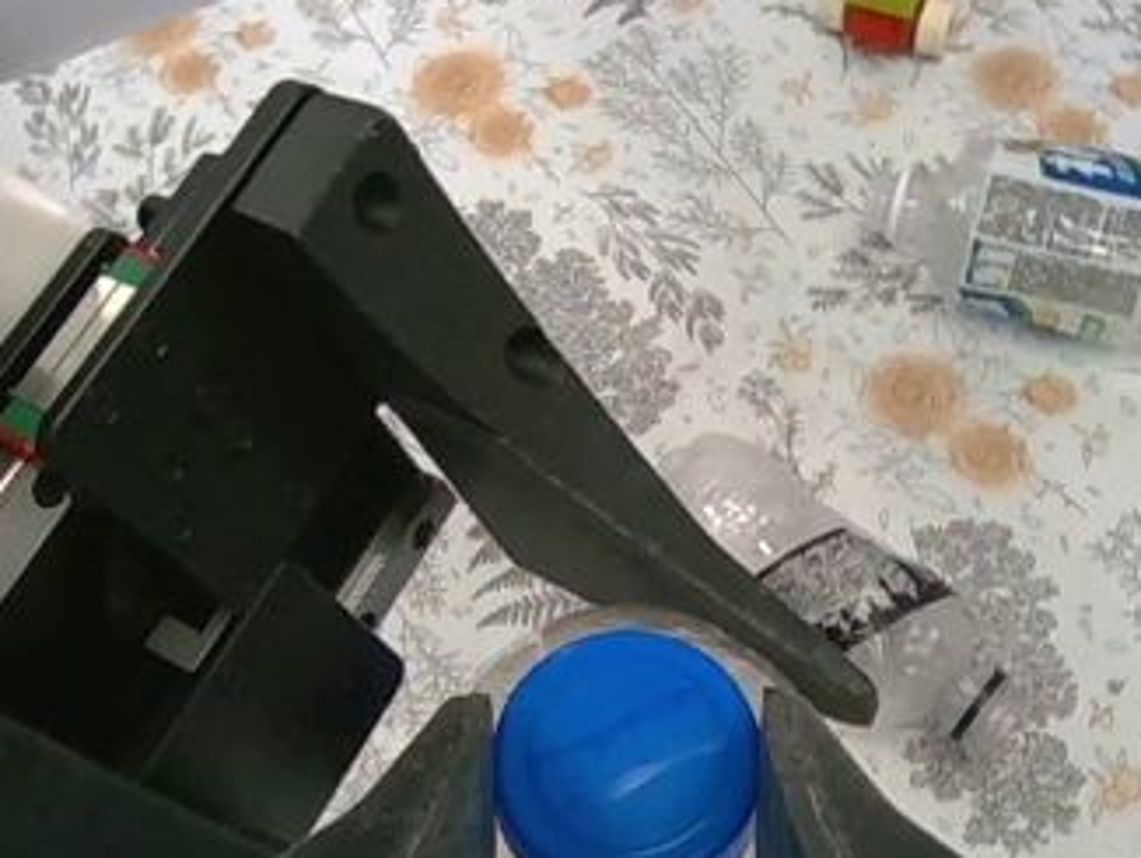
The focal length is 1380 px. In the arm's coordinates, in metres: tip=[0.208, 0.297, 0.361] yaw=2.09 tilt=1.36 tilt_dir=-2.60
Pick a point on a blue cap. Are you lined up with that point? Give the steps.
Blue cap: pixel (624, 737)
Where the gripper would land if lowered straight down: (632, 728)
Offset right in the image ≈ 0.000 m
Offset up in the image ≈ -0.002 m
Image right, in the arm's axes = (cos(yaw), sin(yaw)) = (cos(2.09), sin(2.09)) = (-0.496, 0.868)
Image up, in the arm's axes = (-sin(yaw), cos(yaw)) = (-0.868, -0.496)
Move = offset right × image right + offset up × image up = 0.000 × (-0.496, 0.868) + (-0.002) × (-0.868, -0.496) = (0.002, 0.001) m
New position = tip + move = (0.208, 0.297) + (0.002, 0.001) = (0.210, 0.298) m
Length of the move = √(0.002² + 0.001²) = 0.002 m
Lined up (within 0.02 m)? 0.002 < 0.02, so yes
